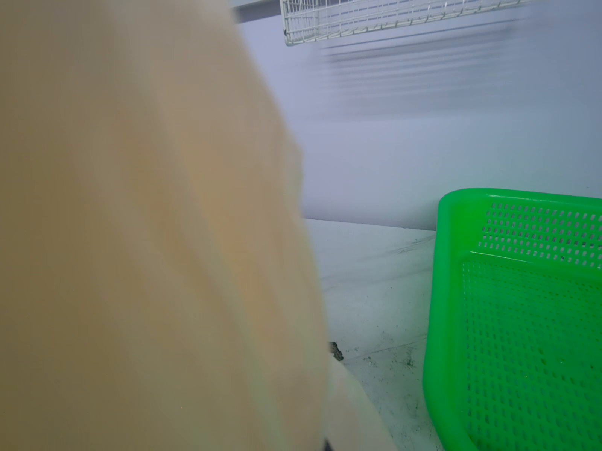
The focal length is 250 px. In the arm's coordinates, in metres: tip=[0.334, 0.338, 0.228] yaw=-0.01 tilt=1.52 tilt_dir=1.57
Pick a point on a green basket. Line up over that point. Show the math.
Green basket: at (535, 365)
Spot straight below the gripper: below the picture
Error right in the picture ≈ 0.244 m
Error up in the picture ≈ 0.102 m
Picture right, in the arm's axes = (cos(yaw), sin(yaw)) = (cos(-0.01), sin(-0.01)) = (1.000, -0.010)
Picture up, in the arm's axes = (-sin(yaw), cos(yaw)) = (0.010, 1.000)
Move = error right × picture right + error up × picture up = 0.244 × (1.000, -0.010) + 0.102 × (0.010, 1.000) = (0.245, 0.100) m
Target = tip + move = (0.334, 0.338) + (0.245, 0.100) = (0.579, 0.438) m
Length of the move = √(0.245² + 0.100²) = 0.265 m
Lined up before moving (within 0.02 m)? 0.265 ≥ 0.02, so no
